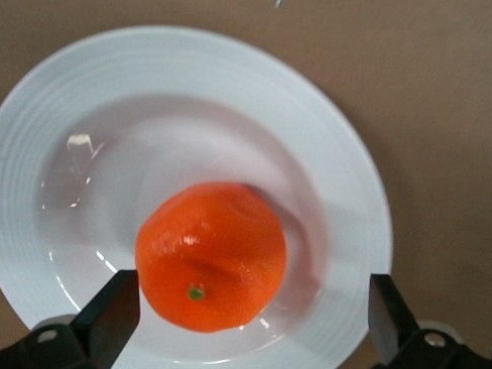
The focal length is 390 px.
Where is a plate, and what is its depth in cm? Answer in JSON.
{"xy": [133, 115], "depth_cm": 20.1}
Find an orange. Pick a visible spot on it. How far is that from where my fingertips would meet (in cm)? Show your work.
Where the fingertips would meet: pixel (254, 295), depth ≈ 16.4 cm
Orange: pixel (210, 249), depth ≈ 16.9 cm
Forward = object depth − fingertip depth = 16.9 − 16.4 = 0.5 cm
Right of the fingertips ≈ -2.0 cm
Down from the fingertips ≈ -1.8 cm
Total distance = √(forward² + right² + down²) = √(0.5² + (-2.0)² + (-1.8)²) = 2.7 cm
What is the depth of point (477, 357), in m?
0.106
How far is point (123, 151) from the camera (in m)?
0.214
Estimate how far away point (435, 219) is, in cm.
21.5
